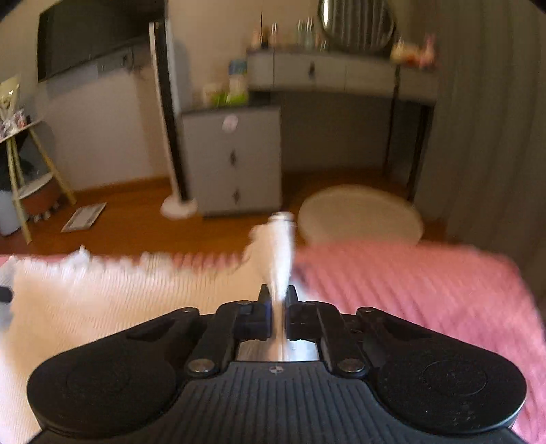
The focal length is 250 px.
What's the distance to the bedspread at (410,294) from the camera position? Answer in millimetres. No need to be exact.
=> Roughly 191 mm.
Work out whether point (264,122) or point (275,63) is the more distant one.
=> Point (264,122).
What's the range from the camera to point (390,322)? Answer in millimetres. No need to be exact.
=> Roughly 76 mm.
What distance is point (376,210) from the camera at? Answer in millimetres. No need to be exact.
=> Roughly 1218 mm.
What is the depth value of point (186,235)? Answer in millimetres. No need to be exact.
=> Roughly 1145 mm.
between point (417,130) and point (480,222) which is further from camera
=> Point (417,130).
